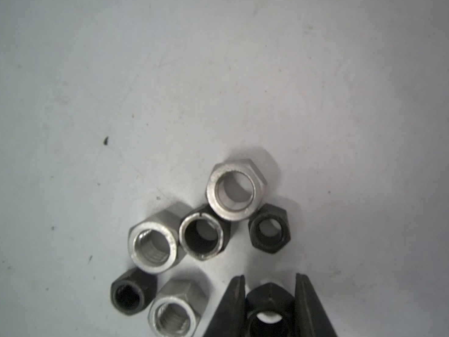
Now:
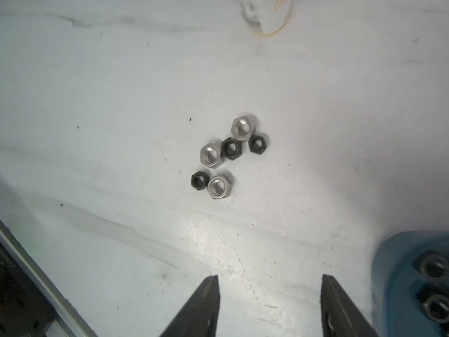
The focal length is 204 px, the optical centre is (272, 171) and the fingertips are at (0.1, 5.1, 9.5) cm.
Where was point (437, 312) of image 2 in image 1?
out of view
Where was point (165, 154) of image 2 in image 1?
[53, 216]
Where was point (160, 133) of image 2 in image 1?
[39, 169]
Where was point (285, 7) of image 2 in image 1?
out of view
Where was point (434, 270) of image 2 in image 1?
out of view
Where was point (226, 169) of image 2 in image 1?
[197, 268]
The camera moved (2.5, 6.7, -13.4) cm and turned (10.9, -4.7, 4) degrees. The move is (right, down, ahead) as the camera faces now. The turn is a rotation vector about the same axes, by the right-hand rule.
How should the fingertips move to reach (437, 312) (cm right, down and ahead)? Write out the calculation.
Match in image 1: out of view, so can't triangulate
Estimated depth ≈ 18.3 cm
Right of the camera ≈ 14.8 cm
Down from the camera ≈ 11.9 cm
From the fingertips = (right, down, depth) - fingertips = (14.8, 11.9, 18.3) - (0.1, 5.1, 9.5) = (14.7, 6.8, 8.8) cm
Would closing now pinch that exact spot? no
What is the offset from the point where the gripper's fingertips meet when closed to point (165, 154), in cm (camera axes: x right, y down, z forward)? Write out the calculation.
Match in image 1: (53, 216)
Lens distortion: small
With the camera's turn undone = (53, 216) rotated by (-10.9, 4.7, -4) degrees = (78, 268)
Parallax in y = 268 - 154 = 114 px
Pixels from centre = 268 - 171 = 97 px
Depth = (focal length × move down - pixels from centre × move ahead) / parallax = (204 × 6.7 - 97 × (-13.4)) / 114 = (1366.8 - (-1299.8)) / 114 = 2666.6 / 114 = 23.4 cm
Right of the camera ≈ -12.3 cm
Down from the camera ≈ -1.7 cm
From the fingertips = (right, down, depth) - fingertips = (-12.3, -1.7, 23.4) - (0.1, 5.1, 9.5) = (-12.4, -6.8, 13.9) cm
Would closing now pinch that exact spot? no
